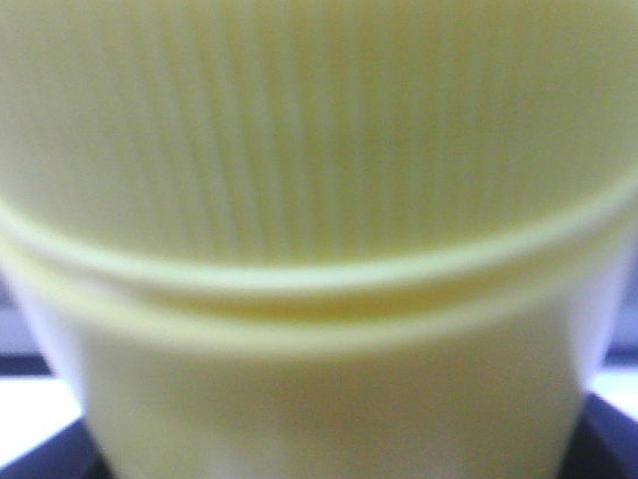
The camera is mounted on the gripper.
Question: Compared with pixel column 533, row 296, is pixel column 431, row 315 farther from the camera? Reply YES or NO.
Answer: NO

Question: Need the farther of pixel column 352, row 353 and pixel column 584, row 337 from the camera.
Answer: pixel column 584, row 337

Question: Estimate how far from the lens pixel column 572, row 26 is.
Answer: 16.1cm

Question: please estimate depth for pixel column 196, row 9
Answer: 13.8cm

Question: Give me the range from the camera to pixel column 425, row 295.
Answer: 10.7cm

Question: How far is pixel column 533, row 296 away from pixel column 352, row 353?
Answer: 10.4cm

